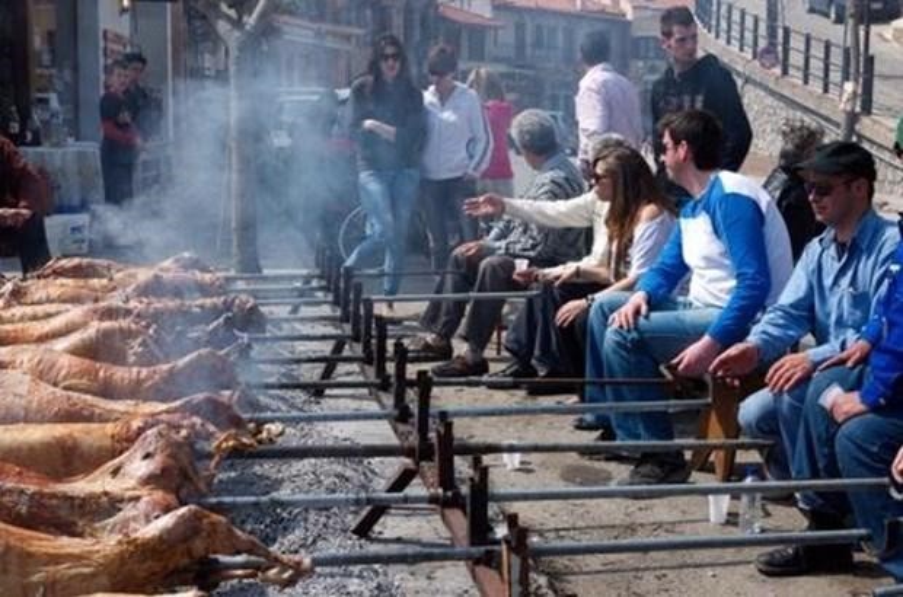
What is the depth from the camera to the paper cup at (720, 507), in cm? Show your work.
Opposite edges: (719, 494), (719, 525)
Actual size across the line of sight ≈ 12.9 cm
Apparent size = 525 - 494 = 31 px
Focal length ≈ 1330 px
Distance from the camera = focal length × actual size / apparent size = 1330 × 12.9 / 31 = 553.5 cm
